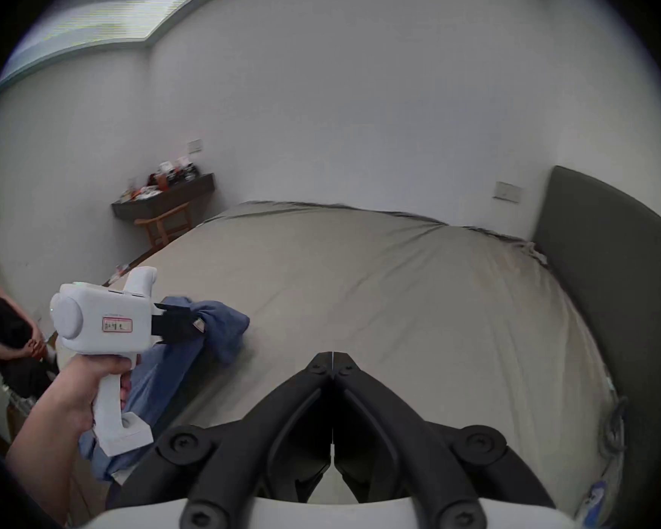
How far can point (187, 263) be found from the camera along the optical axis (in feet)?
2.577

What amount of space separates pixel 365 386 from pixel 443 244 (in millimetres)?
977

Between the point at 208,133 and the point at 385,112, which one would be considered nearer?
the point at 385,112

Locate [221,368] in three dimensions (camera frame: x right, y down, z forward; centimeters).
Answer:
(-24.4, 23.2, 40.7)

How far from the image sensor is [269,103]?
116.6cm

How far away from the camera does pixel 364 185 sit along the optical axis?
3.936ft

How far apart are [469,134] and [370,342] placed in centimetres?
105.2

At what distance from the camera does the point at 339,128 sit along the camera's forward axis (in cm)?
108.4

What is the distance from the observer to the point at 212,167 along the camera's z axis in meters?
1.717

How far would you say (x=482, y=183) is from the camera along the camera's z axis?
34.22 inches

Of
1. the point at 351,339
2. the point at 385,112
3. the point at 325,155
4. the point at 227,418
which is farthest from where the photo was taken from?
the point at 325,155

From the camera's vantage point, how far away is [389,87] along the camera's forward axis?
0.839 m

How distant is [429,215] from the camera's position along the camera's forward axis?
110.2 centimetres

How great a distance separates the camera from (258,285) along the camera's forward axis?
66.5cm

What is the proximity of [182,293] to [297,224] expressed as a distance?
0.646 m

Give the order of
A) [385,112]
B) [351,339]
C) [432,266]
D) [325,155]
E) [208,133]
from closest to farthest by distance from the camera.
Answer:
[351,339] < [432,266] < [385,112] < [325,155] < [208,133]

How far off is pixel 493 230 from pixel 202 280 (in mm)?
1397

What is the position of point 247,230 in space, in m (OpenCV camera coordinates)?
(-0.428, -0.175, 1.044)

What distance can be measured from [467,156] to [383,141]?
1.467ft

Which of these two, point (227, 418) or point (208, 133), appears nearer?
point (227, 418)

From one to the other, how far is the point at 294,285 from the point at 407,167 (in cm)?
86.6

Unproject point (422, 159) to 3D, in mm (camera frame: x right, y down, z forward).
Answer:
(479, -546, 970)

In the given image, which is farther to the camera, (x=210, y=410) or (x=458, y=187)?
(x=458, y=187)
